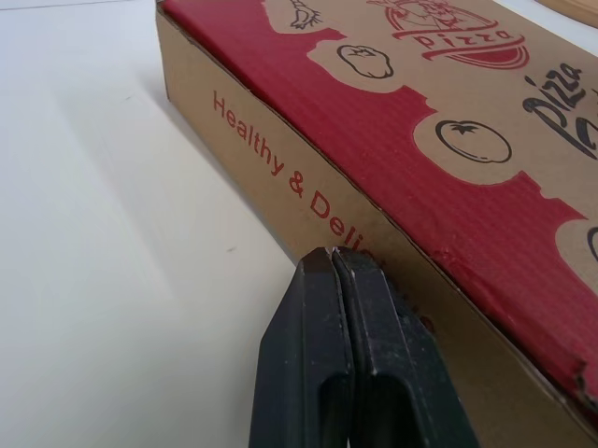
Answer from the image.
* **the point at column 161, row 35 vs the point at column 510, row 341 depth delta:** 8 centimeters
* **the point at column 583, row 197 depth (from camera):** 9 centimeters
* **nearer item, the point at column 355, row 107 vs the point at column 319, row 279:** the point at column 319, row 279
